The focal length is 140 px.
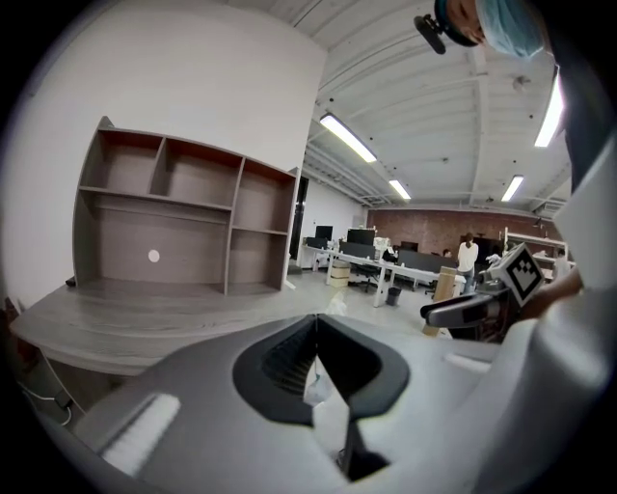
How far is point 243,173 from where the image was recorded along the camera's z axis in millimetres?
601

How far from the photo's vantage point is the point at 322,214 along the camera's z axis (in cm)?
416.9

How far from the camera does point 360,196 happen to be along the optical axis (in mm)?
4527

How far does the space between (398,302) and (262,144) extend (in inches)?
121.42

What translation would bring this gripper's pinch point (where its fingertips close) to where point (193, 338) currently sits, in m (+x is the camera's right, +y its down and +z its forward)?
(-0.279, 0.167, 0.138)

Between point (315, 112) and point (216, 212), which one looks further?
point (315, 112)

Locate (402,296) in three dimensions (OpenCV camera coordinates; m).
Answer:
(2.017, 1.143, 2.726)

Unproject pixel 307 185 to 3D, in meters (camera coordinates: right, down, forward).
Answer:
(-0.066, -1.582, 3.754)

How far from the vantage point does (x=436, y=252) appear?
3.405 m

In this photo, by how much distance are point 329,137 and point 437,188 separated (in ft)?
9.996

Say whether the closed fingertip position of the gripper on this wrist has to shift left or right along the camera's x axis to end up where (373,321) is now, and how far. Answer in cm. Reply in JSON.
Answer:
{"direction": "right", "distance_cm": 84.8}

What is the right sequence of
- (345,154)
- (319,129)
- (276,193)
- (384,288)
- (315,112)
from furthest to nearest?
(384,288) > (345,154) > (319,129) > (315,112) > (276,193)

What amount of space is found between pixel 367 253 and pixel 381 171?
72.91 inches

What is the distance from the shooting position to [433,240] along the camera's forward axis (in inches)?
137.42

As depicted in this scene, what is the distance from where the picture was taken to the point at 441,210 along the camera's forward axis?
131.27 inches

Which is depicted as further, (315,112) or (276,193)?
(315,112)

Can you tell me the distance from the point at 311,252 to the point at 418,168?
3326mm

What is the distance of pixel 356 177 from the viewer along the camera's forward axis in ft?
10.702

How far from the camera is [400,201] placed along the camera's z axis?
4208 millimetres

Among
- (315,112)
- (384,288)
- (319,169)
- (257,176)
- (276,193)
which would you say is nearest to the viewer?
(257,176)

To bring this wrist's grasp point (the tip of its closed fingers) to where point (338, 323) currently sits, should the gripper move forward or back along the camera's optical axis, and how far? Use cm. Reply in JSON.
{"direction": "back", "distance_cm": 2.1}

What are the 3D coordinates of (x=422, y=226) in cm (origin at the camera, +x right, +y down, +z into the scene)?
(345.6, -54.6, 374.8)

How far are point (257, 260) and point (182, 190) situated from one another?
467mm

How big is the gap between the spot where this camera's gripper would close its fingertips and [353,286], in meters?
3.416

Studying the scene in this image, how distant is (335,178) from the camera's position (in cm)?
374.2

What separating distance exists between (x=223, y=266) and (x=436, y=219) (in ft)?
16.682

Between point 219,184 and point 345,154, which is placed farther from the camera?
point 345,154
